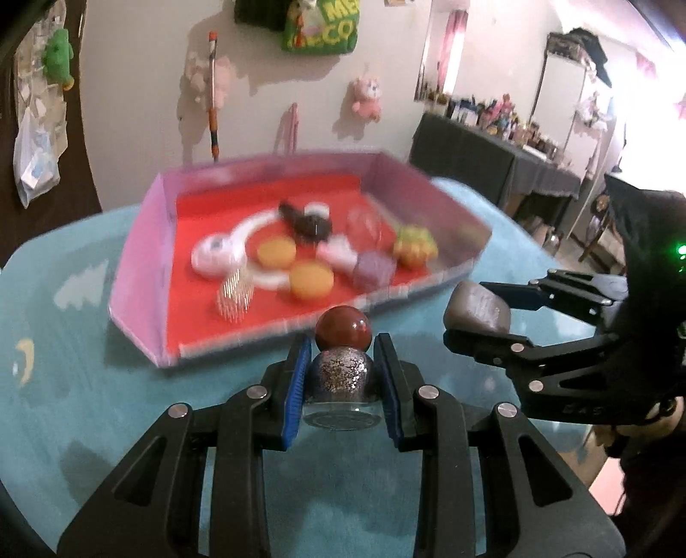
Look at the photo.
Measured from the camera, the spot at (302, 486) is 118 mm away.
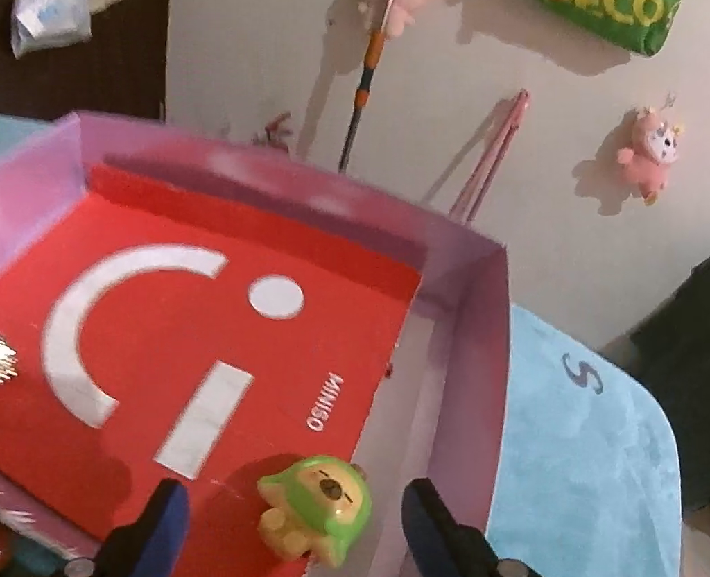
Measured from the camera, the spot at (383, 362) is 236 mm away.
